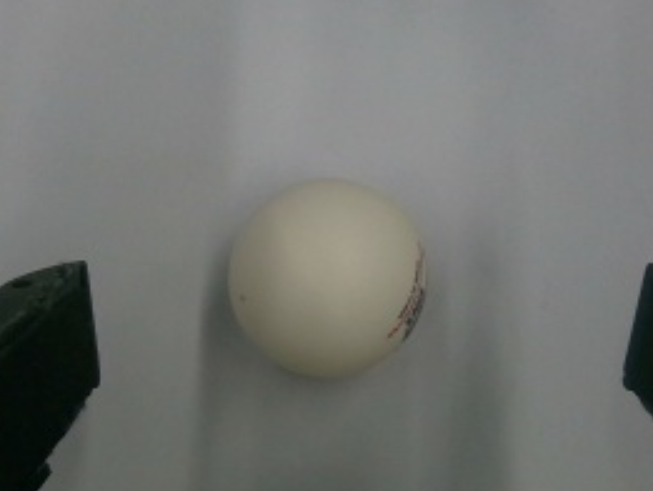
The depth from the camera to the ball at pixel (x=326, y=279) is 98 millimeters.
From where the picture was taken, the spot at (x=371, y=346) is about 102 millimeters away.
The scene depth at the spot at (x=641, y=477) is 132 millimeters.
